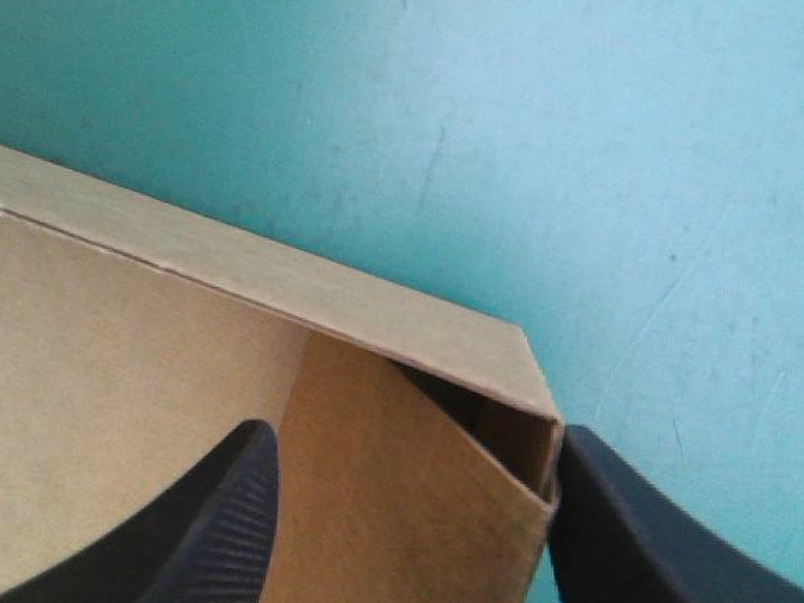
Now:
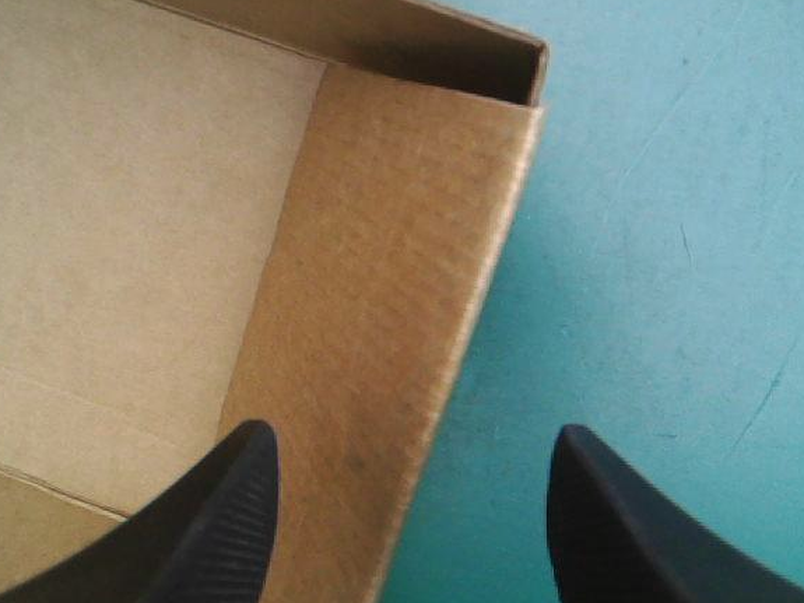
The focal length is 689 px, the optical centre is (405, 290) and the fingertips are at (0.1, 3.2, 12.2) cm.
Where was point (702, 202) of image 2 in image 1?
[694, 397]
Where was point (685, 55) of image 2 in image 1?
[673, 252]
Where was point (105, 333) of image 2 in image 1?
[81, 535]
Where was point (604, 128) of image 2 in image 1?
[593, 322]
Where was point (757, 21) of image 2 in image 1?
[742, 221]
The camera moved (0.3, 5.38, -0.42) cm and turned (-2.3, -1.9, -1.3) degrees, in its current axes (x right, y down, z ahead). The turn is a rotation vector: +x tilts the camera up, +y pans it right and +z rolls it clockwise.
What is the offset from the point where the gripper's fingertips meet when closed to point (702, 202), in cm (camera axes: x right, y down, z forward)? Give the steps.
Same point in image 1: (694, 397)
Lens distortion: small
Without the rotation = (694, 397) rotated by (2.3, 1.9, 1.3) degrees = (717, 377)
Disparity in y = 377 − 202 = 175 px
Pixels from centre = 377 − 290 = 87 px
Depth = (focal length × move down − pixels from centre × move ahead) ÷ disparity = (689 × 5.38 − 87 × (-0.42)) ÷ 175 = (3706.82 − (-36.54)) ÷ 175 = 3743.36 ÷ 175 = 21.4 cm
Right of the camera = (x − centre x) × depth ÷ focal length = (702 − 405) × 21.4 ÷ 689 = 9.2 cm
Down from the camera = (y − centre y) × depth ÷ focal length = (202 − 290) × 21.4 ÷ 689 = -2.7 cm
From the fingertips = (right, down, depth) − fingertips = (9.2, -2.7, 21.4) − (0.1, 3.2, 12.2) = (9.1, -5.9, 9.2) cm
If I closed now, would that point be between the fingertips? no
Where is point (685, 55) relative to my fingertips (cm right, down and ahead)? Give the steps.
Same point in image 1: (673, 252)
Lens distortion: small
Without the rotation = (673, 252) rotated by (2.3, 1.9, 1.3) degrees = (702, 230)
Disparity in y = 230 − 55 = 175 px
Pixels from centre = 230 − 290 = -60 px
Depth = (focal length × move down − pixels from centre × move ahead) ÷ disparity = (689 × 5.38 − (-60) × (-0.42)) ÷ 175 = (3706.82 − 25.2) ÷ 175 = 3681.62 ÷ 175 = 21.0 cm
Right of the camera = (x − centre x) × depth ÷ focal length = (685 − 405) × 21.0 ÷ 689 = 8.5 cm
Down from the camera = (y − centre y) × depth ÷ focal length = (55 − 290) × 21.0 ÷ 689 = -7.2 cm
From the fingertips = (right, down, depth) − fingertips = (8.5, -7.2, 21.0) − (0.1, 3.2, 12.2) = (8.4, -10.4, 8.8) cm
If I closed now, would that point be between the fingertips? no
